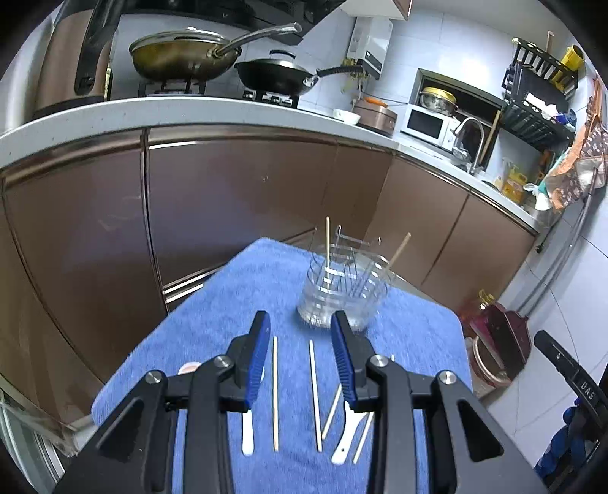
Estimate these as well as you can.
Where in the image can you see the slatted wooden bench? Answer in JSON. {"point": null}
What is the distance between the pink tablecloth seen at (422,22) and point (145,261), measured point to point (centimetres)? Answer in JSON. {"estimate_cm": null}
Locate the blue towel with one point. Answer in JSON. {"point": [236, 304]}
